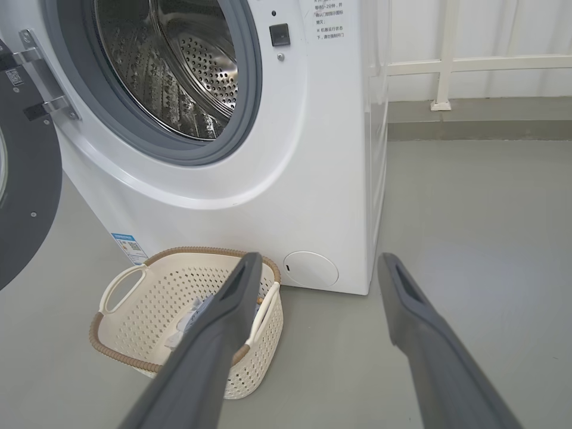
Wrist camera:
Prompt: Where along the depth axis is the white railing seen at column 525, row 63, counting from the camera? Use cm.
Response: 84.9cm

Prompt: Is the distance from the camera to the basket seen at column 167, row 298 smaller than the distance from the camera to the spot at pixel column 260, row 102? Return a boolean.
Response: false

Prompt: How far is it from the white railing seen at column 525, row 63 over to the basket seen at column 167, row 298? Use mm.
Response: 1198mm

